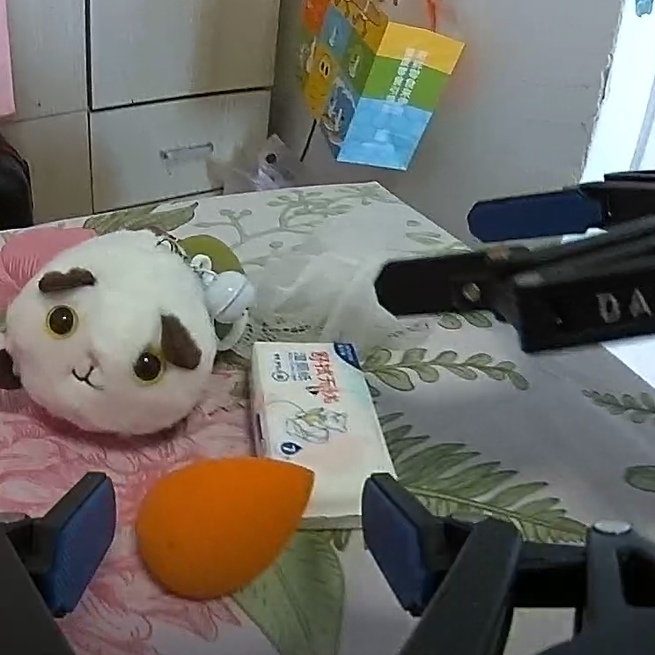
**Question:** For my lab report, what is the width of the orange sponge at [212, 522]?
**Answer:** about 0.044 m

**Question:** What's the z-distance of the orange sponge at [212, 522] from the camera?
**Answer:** about 0.182 m

